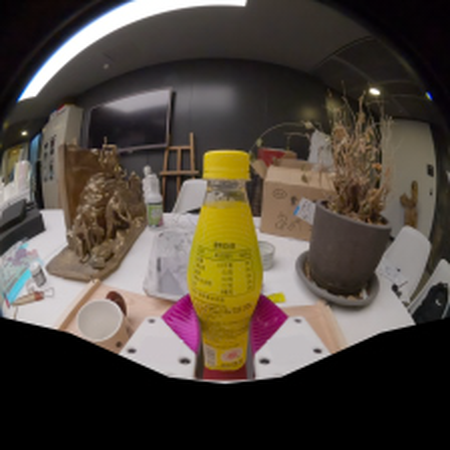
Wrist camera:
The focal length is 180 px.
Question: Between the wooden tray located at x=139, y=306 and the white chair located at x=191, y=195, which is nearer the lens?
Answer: The wooden tray.

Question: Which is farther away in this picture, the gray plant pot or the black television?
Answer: The black television.

